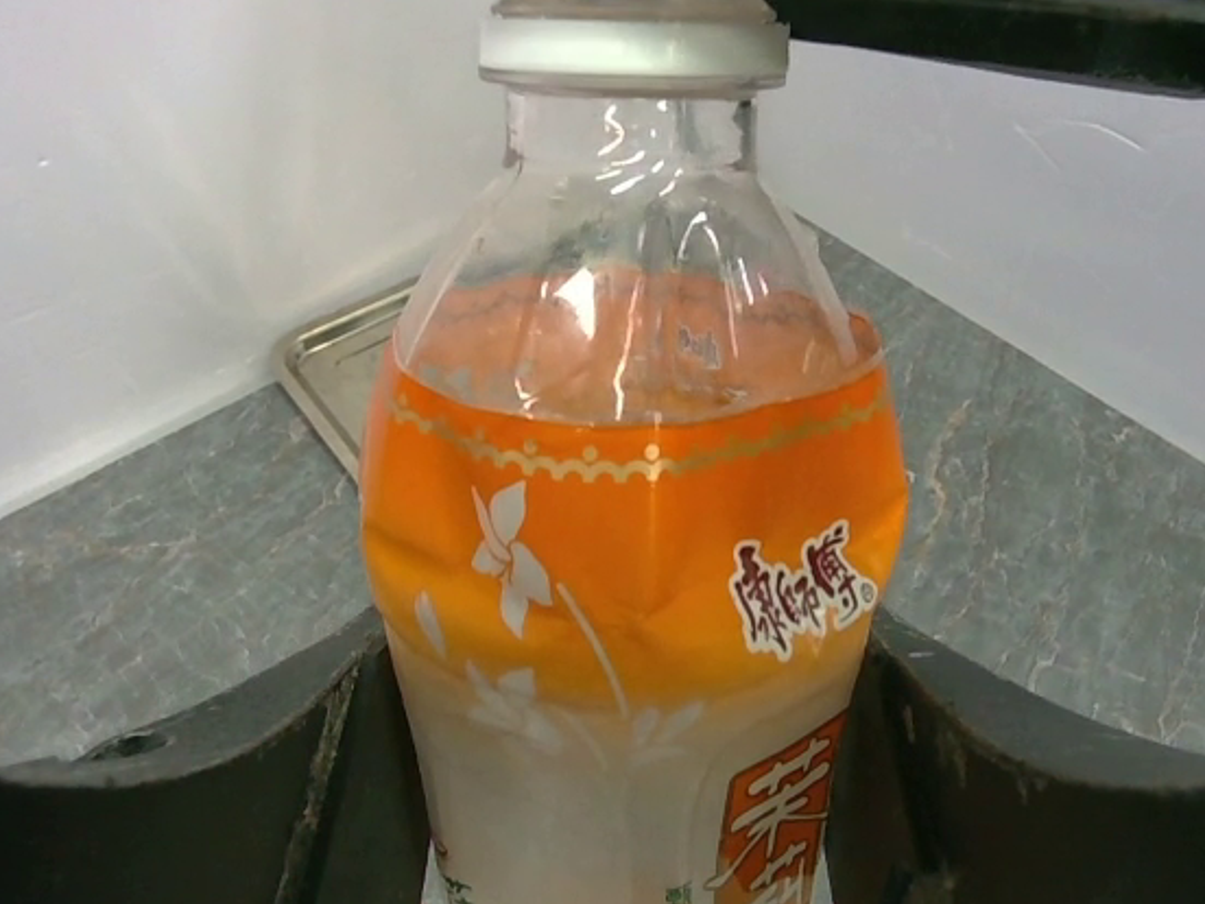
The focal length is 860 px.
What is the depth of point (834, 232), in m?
0.857
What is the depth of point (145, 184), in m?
0.542
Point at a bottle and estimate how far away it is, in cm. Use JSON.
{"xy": [636, 472], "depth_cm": 7.6}
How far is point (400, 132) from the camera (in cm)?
64.9
